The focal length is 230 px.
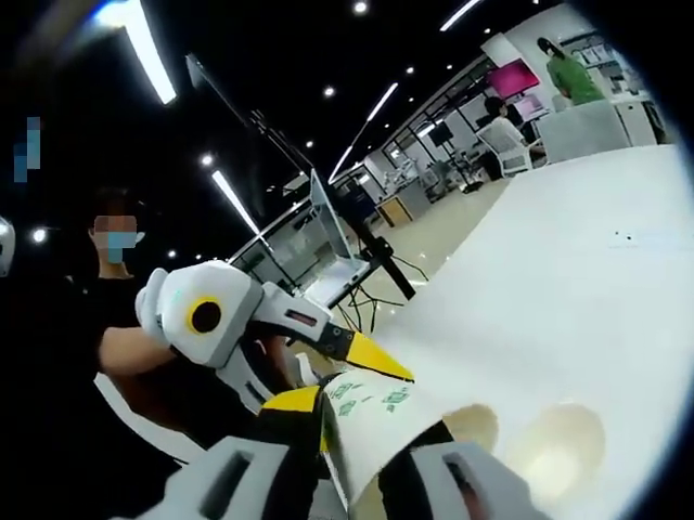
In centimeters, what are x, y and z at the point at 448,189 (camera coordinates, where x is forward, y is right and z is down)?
(441.9, 222.9, -199.2)

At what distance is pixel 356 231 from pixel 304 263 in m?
4.949

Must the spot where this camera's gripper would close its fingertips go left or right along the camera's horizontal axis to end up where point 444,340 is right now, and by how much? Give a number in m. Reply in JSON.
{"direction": "right", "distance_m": 0.163}

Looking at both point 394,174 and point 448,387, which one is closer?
point 448,387

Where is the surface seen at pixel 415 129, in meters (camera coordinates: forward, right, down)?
(4.486, 1.653, -3.632)

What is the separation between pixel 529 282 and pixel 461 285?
0.570ft

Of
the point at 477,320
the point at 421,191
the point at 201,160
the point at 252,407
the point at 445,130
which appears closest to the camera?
the point at 252,407

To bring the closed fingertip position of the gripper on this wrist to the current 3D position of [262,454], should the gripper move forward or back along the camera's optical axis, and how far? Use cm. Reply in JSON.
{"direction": "back", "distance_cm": 7.8}

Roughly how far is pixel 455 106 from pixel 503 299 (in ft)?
17.106

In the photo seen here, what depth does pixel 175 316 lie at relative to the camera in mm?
113

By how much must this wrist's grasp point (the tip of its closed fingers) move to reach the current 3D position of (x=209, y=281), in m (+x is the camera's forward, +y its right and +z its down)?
(0.000, -0.100, -0.054)

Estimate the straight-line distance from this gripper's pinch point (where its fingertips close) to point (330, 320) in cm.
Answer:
4.8

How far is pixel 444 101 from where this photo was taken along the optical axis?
3.549 meters

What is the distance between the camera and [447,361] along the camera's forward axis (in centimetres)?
33.1

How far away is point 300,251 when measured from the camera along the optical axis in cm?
543.2

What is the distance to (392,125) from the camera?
4.731 m

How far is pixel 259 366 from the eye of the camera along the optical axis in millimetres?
165

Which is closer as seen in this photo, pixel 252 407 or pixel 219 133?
pixel 252 407

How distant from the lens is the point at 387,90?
10.278ft

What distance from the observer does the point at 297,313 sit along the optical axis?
0.535ft

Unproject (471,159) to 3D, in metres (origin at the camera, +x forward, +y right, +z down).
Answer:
(3.408, 2.325, -2.248)

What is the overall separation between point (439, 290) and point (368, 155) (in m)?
5.713

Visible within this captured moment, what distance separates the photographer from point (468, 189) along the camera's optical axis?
345.9cm

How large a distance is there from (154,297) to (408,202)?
15.587 feet

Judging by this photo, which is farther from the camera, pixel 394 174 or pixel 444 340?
pixel 394 174

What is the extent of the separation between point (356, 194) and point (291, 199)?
1600 mm

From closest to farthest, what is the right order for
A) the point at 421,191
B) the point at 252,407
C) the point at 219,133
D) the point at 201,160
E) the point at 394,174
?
the point at 252,407 < the point at 219,133 < the point at 201,160 < the point at 421,191 < the point at 394,174
